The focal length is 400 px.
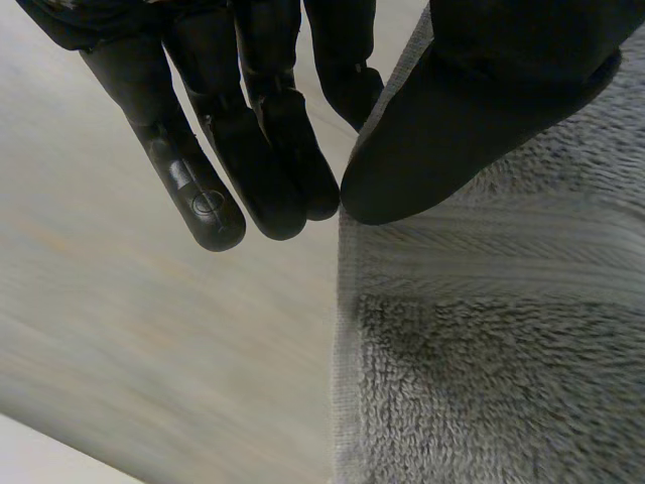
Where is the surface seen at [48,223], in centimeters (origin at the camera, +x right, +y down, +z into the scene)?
(-37.1, -3.0, 53.0)

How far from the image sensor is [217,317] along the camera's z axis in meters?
0.553

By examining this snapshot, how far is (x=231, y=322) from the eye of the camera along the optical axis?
0.555m

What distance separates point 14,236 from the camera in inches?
20.63

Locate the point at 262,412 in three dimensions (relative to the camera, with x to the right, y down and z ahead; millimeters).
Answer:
(-86, 237, 557)

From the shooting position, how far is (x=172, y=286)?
547 millimetres

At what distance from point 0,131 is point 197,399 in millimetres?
450

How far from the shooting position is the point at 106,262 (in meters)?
0.537

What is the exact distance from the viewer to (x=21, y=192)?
1.730 ft

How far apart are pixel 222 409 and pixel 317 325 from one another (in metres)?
0.177

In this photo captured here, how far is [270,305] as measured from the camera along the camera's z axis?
0.563 m

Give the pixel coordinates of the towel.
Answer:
[504, 353]

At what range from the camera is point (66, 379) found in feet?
1.723

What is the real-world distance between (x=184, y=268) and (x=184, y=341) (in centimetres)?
10.1

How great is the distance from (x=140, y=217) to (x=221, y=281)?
14.2 cm
